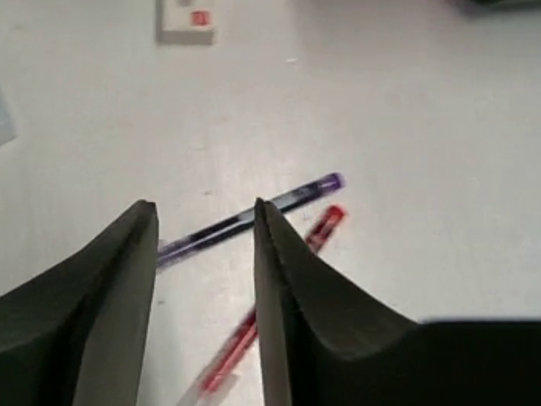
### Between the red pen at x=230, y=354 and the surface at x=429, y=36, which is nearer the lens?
the red pen at x=230, y=354

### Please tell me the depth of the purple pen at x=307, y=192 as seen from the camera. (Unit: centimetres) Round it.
32cm

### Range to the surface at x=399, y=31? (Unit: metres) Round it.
0.35m

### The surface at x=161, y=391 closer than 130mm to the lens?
no

